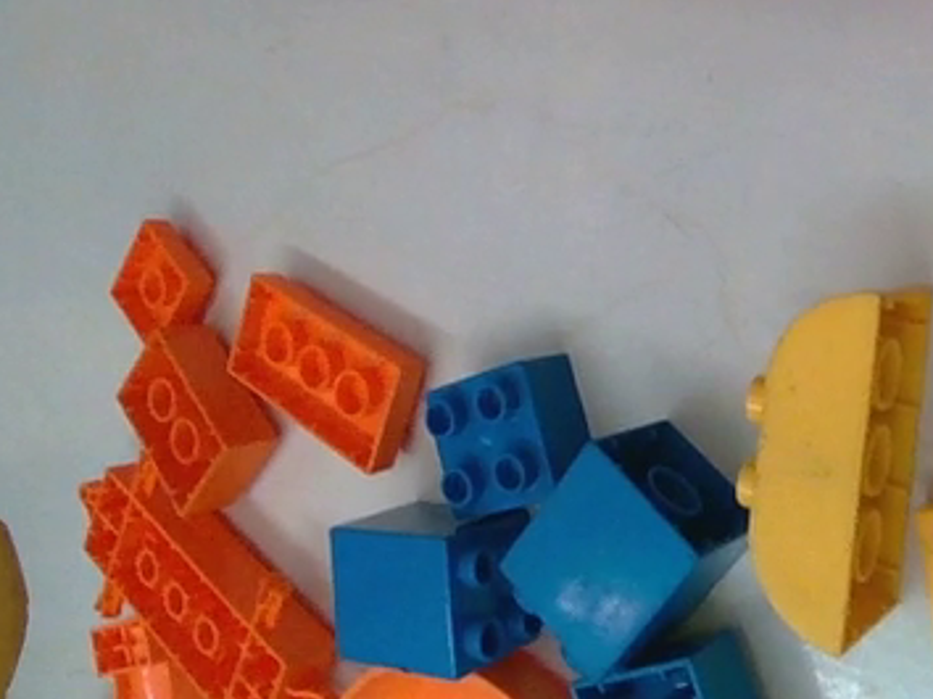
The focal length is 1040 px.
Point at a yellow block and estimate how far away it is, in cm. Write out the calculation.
Position in the image: (836, 399)
Edge pixels: (808, 639), (847, 296)
Size in pixels = sqrt((847 - 808)^2 + (639 - 296)^2) = 345 px
Physical size ≈ 6.1 cm
Distance from the camera = focal length * physical size / size in pixels = 1040 * 6.1 / 345 = 18.4 cm
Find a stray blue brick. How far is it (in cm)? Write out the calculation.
Position in the image: (509, 425)
Edge pixels: (439, 455), (587, 417)
Size in pixels = sqrt((587 - 439)^2 + (455 - 417)^2) = 153 px
Physical size ≈ 3.7 cm
Distance from the camera = focal length * physical size / size in pixels = 1040 * 3.7 / 153 = 25.2 cm
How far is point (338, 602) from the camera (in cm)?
25.0
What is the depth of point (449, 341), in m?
0.272
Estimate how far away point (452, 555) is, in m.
0.231
